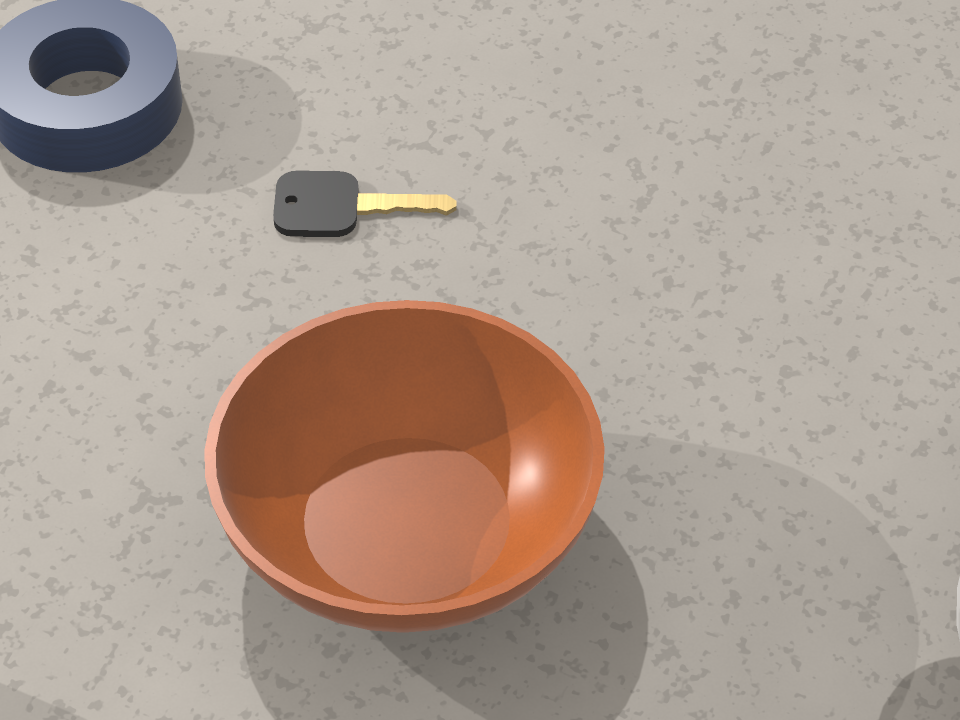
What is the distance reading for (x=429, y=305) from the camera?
68.2 cm

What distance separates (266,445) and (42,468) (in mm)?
67

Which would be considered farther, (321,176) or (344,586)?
(321,176)

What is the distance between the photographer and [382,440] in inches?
27.15

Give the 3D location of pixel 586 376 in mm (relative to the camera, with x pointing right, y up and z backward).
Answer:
(31, -5, -711)

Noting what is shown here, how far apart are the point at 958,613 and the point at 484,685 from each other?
128 millimetres

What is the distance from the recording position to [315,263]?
74.0 centimetres

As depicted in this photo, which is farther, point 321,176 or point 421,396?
point 321,176

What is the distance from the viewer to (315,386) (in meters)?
0.684

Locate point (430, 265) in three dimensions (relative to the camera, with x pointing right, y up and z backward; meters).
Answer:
(-0.015, 0.029, -0.739)

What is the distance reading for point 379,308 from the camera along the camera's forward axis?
2.234 feet

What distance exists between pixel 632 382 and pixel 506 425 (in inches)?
1.83

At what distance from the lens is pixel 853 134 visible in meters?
0.776

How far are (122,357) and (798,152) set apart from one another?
0.734 ft

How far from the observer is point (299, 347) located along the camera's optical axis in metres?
0.677

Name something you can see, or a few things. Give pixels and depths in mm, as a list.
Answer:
- bowl (404, 464): 684 mm

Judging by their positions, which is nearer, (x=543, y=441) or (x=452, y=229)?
(x=543, y=441)

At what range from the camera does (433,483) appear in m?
0.680
